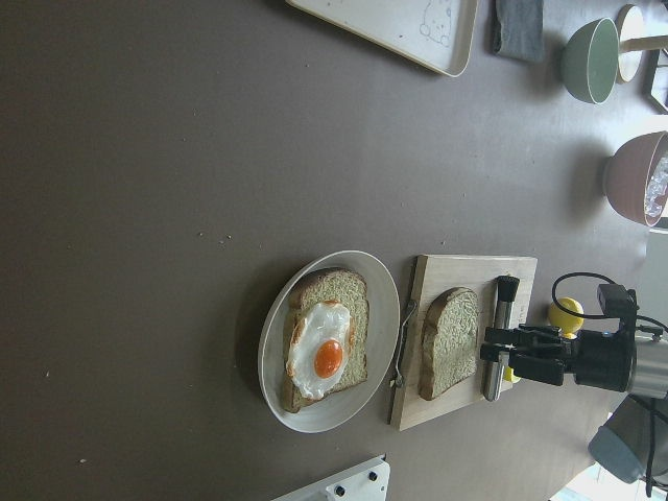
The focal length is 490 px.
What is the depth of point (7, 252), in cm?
31.7
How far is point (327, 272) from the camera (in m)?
0.497
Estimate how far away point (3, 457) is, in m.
0.337
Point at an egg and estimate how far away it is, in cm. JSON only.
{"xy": [320, 339], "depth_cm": 49.0}
